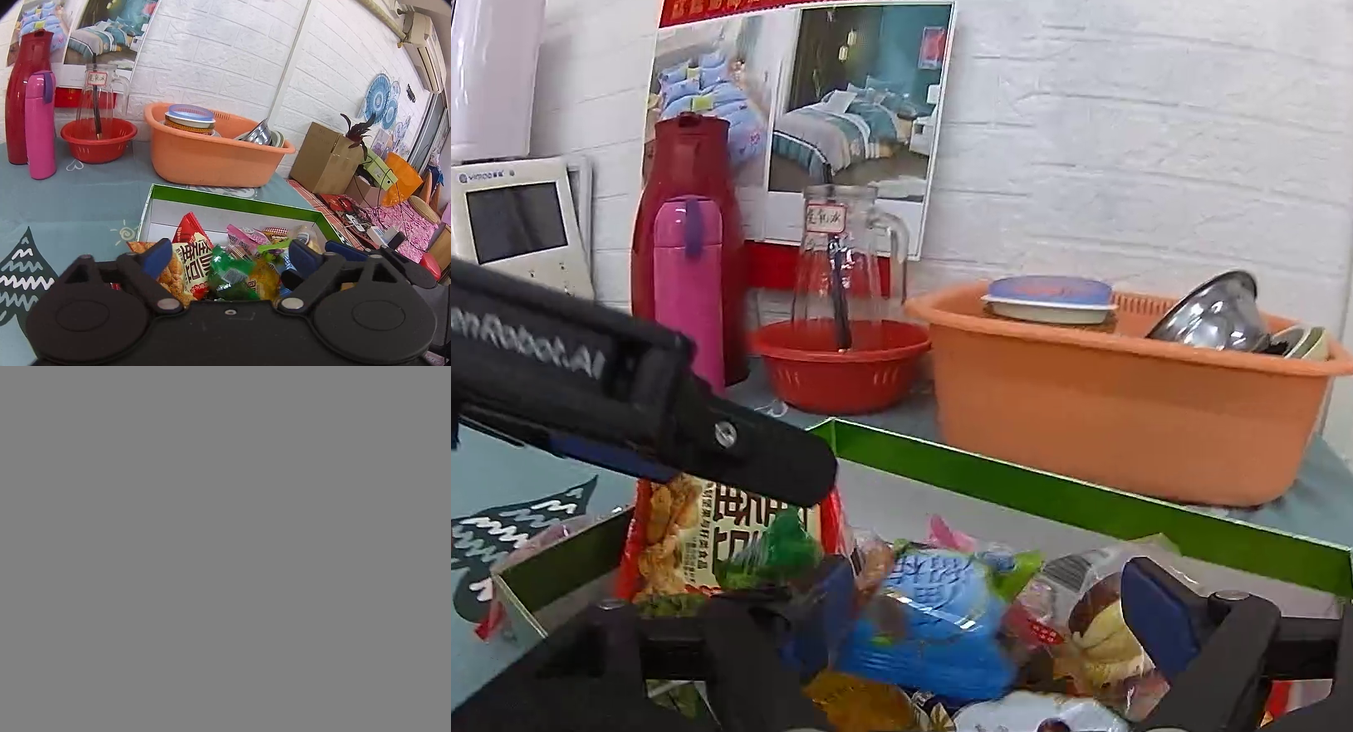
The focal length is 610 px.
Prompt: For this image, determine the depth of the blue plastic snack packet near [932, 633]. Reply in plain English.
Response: The depth is 14.5 centimeters.

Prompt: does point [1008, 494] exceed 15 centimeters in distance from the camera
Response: yes

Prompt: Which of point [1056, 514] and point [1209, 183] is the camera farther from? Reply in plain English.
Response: Point [1209, 183], by depth.

